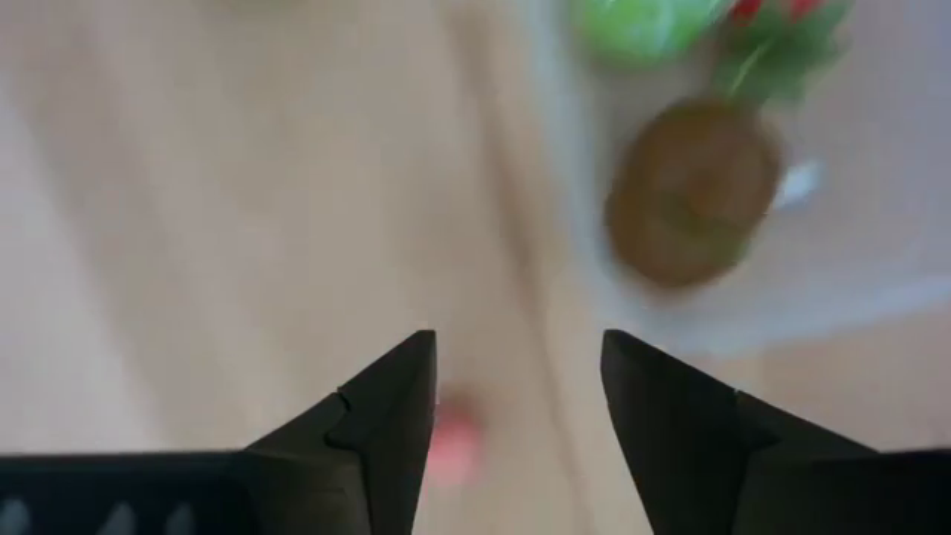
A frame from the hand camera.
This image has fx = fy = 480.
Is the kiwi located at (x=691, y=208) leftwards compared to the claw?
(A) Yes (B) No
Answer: B
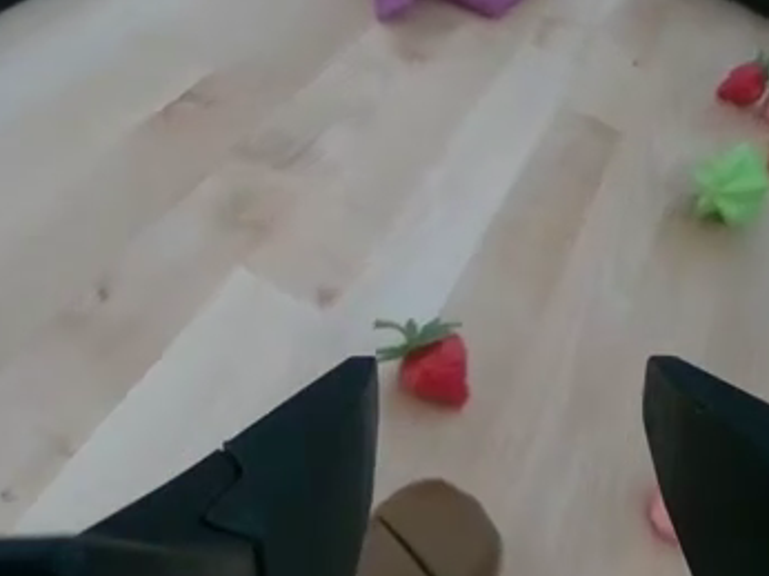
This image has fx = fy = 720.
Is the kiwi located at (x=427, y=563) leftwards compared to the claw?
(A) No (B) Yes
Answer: B
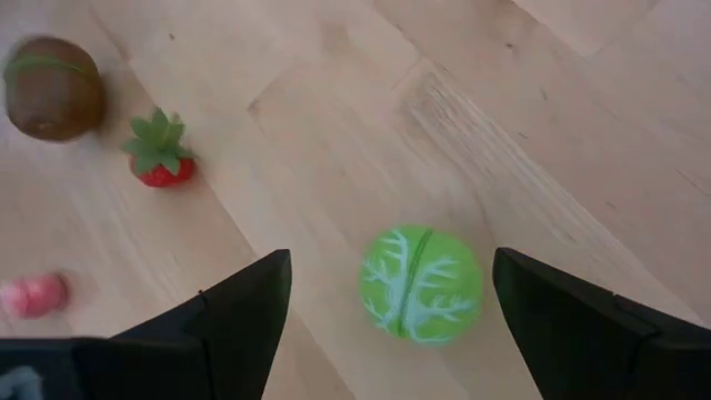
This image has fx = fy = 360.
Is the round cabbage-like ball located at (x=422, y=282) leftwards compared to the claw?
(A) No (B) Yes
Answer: A
